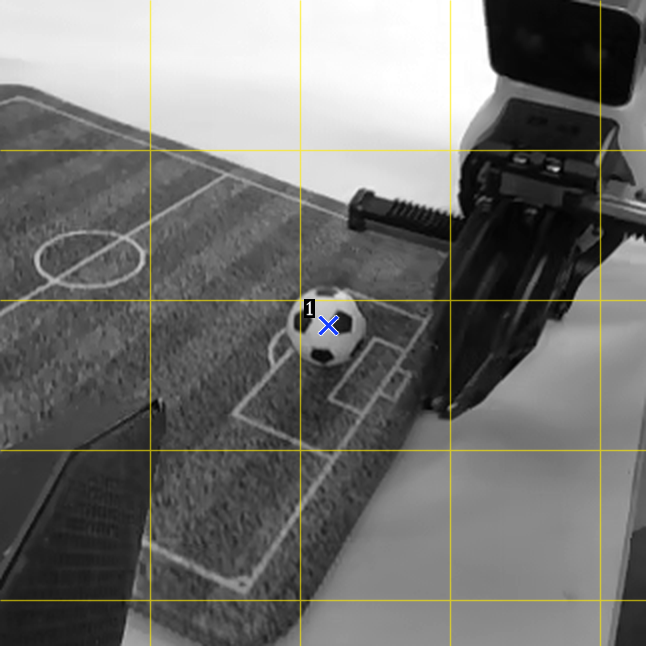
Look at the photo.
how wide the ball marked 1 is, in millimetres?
23mm

